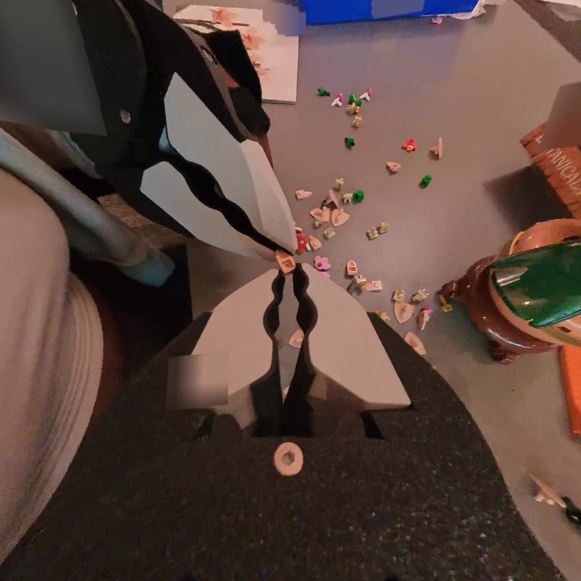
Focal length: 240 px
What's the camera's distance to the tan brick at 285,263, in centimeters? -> 13.1 cm
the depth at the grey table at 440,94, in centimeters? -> 30.9 cm
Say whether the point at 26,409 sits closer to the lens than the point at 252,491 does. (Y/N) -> N
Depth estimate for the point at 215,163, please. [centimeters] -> 11.6 cm
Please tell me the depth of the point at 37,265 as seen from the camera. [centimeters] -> 14.7 cm
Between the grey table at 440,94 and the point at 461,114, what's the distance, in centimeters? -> 4.1 cm
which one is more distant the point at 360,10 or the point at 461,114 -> the point at 360,10
